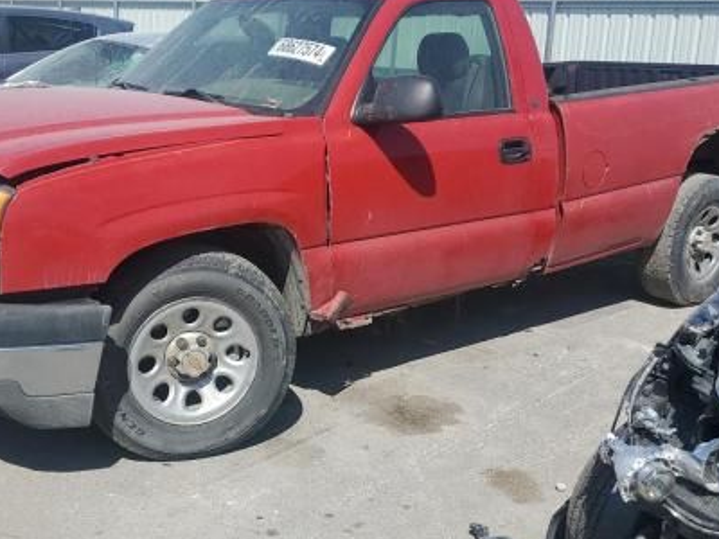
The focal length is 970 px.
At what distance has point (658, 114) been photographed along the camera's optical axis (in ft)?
18.0

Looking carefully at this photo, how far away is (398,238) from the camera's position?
427 cm

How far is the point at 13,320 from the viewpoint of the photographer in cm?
321

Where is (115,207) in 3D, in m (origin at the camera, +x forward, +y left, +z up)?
(3.35, 0.86, 0.22)

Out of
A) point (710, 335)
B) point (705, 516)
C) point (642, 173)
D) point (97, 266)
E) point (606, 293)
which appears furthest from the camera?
point (606, 293)

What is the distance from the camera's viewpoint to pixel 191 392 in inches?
150

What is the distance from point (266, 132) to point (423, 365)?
1.79 meters

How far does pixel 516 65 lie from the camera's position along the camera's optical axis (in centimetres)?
477

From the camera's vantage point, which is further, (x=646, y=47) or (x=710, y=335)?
(x=646, y=47)

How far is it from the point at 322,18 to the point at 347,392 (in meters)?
1.77

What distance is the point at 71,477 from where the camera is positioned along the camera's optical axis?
3682 mm

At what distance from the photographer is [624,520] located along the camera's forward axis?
2.64m

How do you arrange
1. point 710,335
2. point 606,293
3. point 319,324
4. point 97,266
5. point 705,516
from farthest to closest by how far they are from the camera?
1. point 606,293
2. point 319,324
3. point 97,266
4. point 710,335
5. point 705,516

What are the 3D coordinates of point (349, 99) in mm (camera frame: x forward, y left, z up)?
(4050, 42, 714)

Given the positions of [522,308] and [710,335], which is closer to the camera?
[710,335]

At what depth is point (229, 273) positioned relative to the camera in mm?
3738

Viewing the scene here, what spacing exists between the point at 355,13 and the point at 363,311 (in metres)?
1.34

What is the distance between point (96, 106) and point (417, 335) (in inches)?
93.4

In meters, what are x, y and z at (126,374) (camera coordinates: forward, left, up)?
(3.58, 0.87, -0.39)

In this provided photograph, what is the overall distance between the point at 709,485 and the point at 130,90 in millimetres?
3203

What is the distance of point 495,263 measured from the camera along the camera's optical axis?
15.6 ft

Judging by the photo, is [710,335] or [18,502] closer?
[710,335]

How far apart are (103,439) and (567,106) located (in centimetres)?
274
